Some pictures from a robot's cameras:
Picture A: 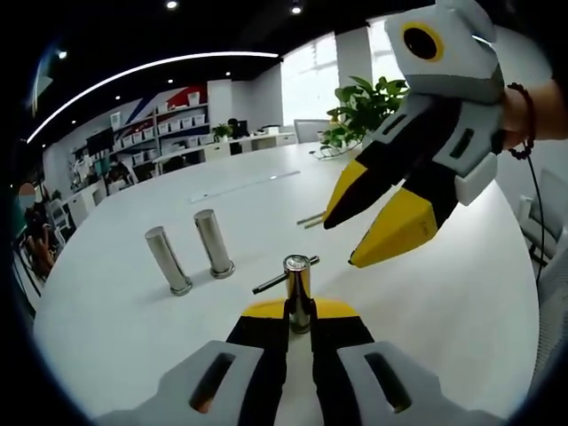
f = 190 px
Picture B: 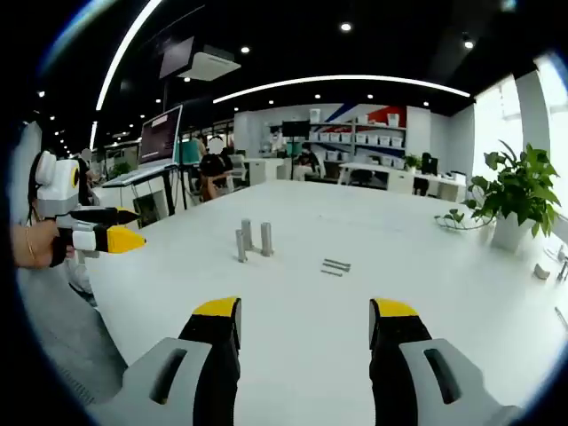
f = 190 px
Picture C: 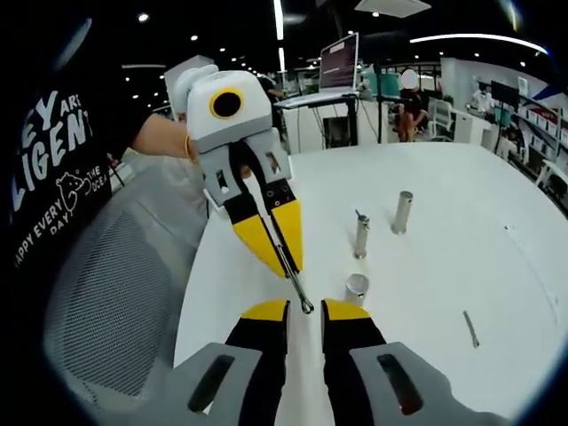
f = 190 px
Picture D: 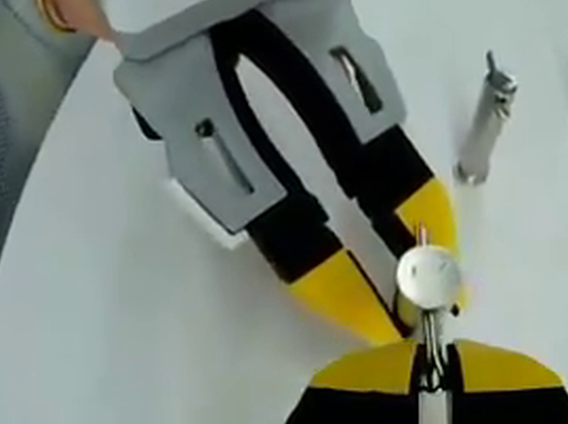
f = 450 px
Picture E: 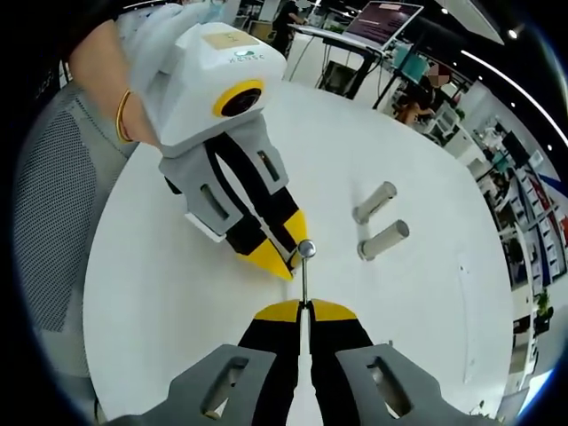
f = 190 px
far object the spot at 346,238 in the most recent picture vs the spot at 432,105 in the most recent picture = The spot at 432,105 in the most recent picture.
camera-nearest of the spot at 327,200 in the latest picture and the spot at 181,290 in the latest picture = The spot at 181,290 in the latest picture.
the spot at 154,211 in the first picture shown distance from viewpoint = 12.9 in.
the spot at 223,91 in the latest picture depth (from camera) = 2.4 in.
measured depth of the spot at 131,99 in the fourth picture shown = 5.0 in.
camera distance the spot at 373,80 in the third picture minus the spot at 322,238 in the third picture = 43.0 in.
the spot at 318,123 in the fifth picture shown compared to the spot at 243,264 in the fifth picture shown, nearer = The spot at 243,264 in the fifth picture shown.
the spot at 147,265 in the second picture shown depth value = 11.4 in.
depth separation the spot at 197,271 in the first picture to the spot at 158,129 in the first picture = 135.2 in.
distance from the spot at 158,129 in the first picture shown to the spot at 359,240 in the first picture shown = 218.3 in.
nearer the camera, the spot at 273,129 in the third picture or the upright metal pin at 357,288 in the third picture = The upright metal pin at 357,288 in the third picture.
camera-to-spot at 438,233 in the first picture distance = 8.1 in.
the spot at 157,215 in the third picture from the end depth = 10.6 in.
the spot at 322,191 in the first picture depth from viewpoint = 14.2 in.
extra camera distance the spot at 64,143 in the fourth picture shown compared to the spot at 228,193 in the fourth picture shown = 4.6 in.
